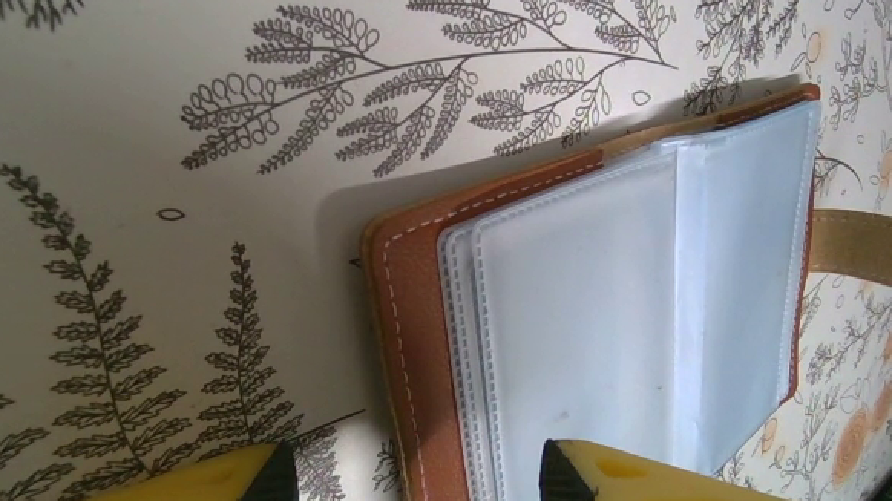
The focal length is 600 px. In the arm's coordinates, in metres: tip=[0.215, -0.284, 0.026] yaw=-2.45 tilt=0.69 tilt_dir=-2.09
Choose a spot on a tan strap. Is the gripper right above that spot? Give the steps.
Tan strap: pixel (848, 244)
Where the gripper would land: (396, 451)
Offset right in the image ≈ 0.169 m
Offset up in the image ≈ 0.011 m
Image right, in the arm's axes = (cos(yaw), sin(yaw)) = (cos(-2.45), sin(-2.45)) = (-0.770, -0.638)
Image up, in the arm's axes = (-sin(yaw), cos(yaw)) = (0.638, -0.770)
Move = offset right × image right + offset up × image up = 0.169 × (-0.770, -0.638) + 0.011 × (0.638, -0.770) = (-0.123, -0.116) m
New position = tip + move = (0.215, -0.284) + (-0.123, -0.116) = (0.092, -0.400) m
Distance to move = √((-0.123)² + (-0.116)²) = 0.169 m
Lined up (within 0.02 m)? 0.169 ≥ 0.02, so no
